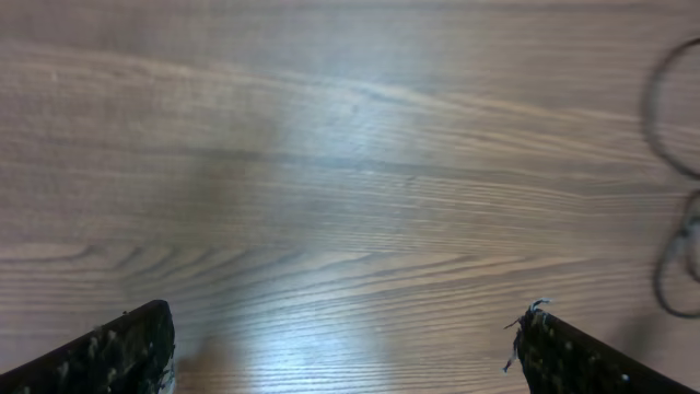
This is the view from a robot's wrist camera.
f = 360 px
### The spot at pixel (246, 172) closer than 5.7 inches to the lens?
nope

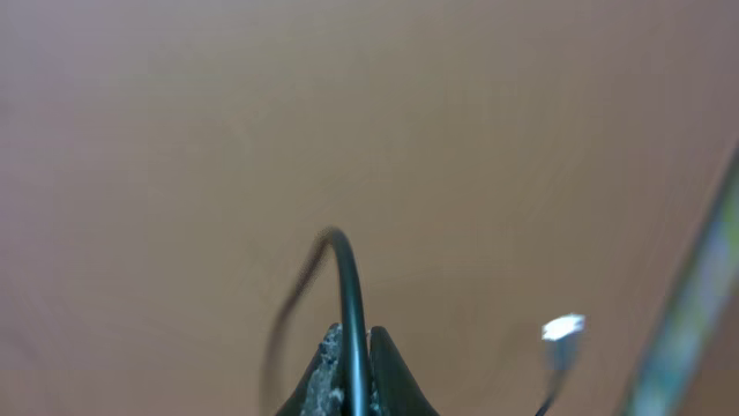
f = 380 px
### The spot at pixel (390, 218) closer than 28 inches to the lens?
yep

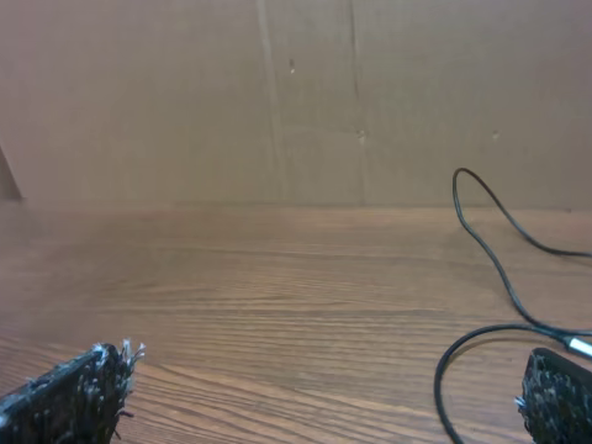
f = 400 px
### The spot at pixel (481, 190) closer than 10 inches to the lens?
nope

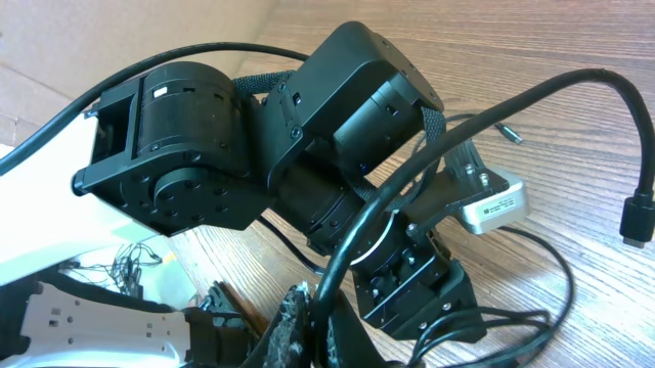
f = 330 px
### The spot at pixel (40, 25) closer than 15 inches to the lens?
nope

